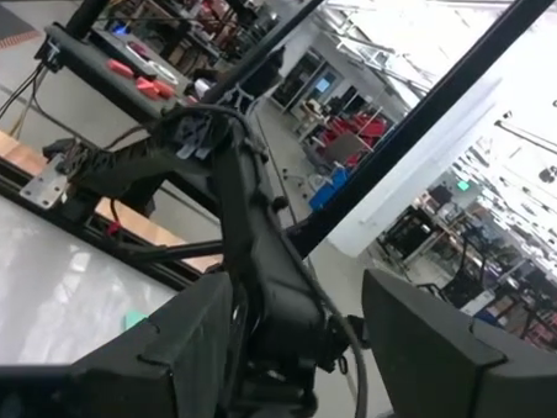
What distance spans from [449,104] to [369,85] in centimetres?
487.9

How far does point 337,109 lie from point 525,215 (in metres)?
2.516

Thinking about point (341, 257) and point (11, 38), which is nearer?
point (11, 38)

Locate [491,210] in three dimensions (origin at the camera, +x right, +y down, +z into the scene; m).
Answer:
(2.448, 0.016, 4.685)

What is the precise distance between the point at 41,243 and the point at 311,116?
4929 millimetres

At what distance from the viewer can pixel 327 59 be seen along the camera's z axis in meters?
5.153

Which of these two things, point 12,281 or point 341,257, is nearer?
point 12,281

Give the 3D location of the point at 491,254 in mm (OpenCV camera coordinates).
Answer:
(2369, 511, 4526)

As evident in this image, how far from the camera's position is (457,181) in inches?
190.17

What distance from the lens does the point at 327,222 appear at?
686mm

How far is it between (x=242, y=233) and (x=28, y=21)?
4.071m

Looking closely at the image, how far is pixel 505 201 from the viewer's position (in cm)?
461.4

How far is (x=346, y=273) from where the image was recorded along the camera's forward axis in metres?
4.086

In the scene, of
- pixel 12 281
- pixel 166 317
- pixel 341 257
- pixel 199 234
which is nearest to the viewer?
pixel 166 317

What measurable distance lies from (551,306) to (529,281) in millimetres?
298

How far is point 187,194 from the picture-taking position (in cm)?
103.0

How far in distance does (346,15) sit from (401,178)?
2.401 m

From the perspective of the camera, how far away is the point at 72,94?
2913mm

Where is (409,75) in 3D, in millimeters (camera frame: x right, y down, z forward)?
(1605, -1632, 4971)

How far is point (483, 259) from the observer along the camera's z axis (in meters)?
4.552

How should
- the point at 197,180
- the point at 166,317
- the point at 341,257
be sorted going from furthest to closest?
the point at 341,257 → the point at 197,180 → the point at 166,317

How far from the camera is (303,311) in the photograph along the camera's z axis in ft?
0.839
